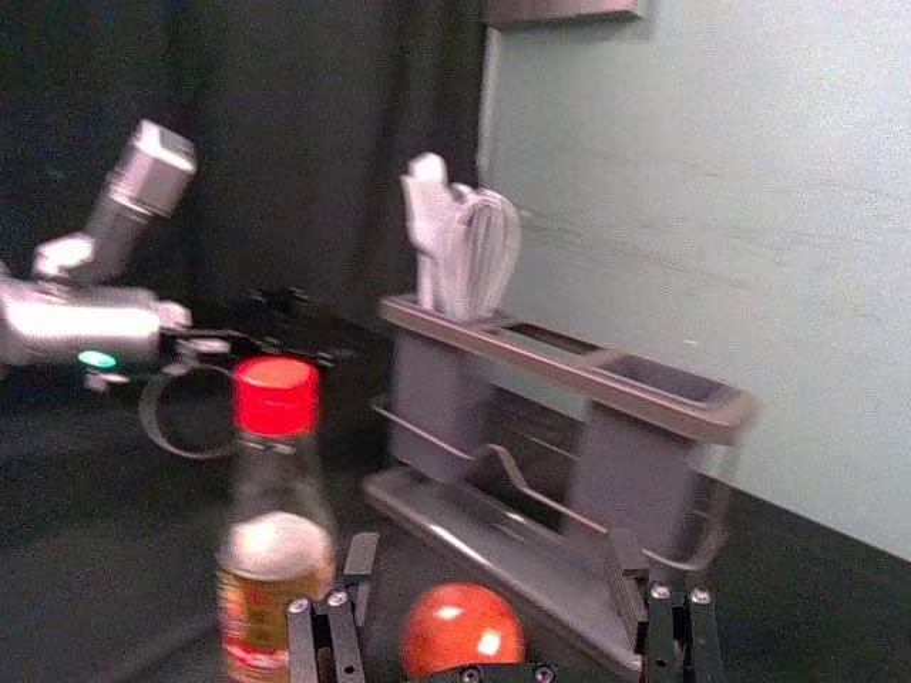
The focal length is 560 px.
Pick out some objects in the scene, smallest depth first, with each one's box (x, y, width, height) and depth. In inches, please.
1. glass bottle: [218, 357, 118, 326]; 8.8 in
2. gray utensil holder: [380, 297, 376, 274]; 11.1 in
3. red tomato: [401, 583, 123, 96]; 11.4 in

